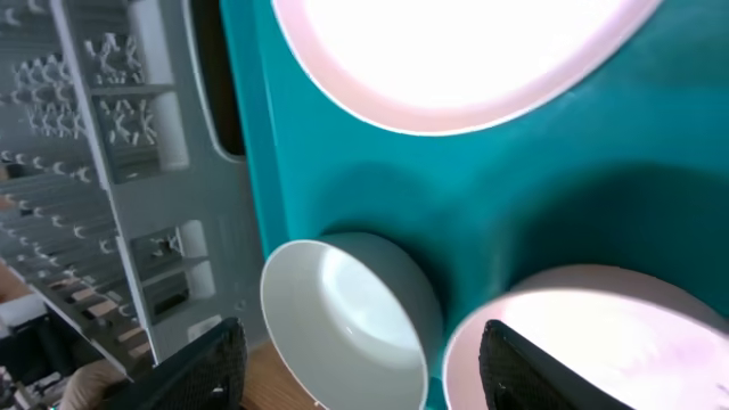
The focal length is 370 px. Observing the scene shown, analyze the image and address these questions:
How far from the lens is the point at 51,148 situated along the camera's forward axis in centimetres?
45.4

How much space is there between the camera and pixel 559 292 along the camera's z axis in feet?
0.421

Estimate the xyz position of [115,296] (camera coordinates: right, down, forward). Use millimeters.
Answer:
(-259, 98, 386)

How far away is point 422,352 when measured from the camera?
0.592 ft

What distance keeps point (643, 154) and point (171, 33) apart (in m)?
0.248

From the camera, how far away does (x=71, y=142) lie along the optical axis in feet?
1.399

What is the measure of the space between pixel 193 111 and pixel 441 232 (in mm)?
172

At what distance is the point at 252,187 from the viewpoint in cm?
27.4

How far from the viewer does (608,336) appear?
0.162 metres

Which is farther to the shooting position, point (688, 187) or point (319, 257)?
point (319, 257)

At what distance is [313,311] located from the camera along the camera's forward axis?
0.260m

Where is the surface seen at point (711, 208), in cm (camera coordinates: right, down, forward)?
(12.7, 0.2, 13.3)

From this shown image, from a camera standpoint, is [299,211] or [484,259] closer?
[484,259]

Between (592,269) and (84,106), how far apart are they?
0.259 m

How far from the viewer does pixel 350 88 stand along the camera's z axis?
19.5 cm

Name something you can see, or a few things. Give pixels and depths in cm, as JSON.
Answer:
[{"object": "white bowl", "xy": [341, 319], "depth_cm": 26.4}, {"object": "pinkish-white bowl", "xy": [592, 341], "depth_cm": 16.7}]

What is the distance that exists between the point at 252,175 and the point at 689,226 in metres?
0.238

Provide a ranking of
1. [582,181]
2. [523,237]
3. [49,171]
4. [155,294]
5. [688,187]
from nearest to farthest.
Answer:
[688,187] < [582,181] < [523,237] < [155,294] < [49,171]
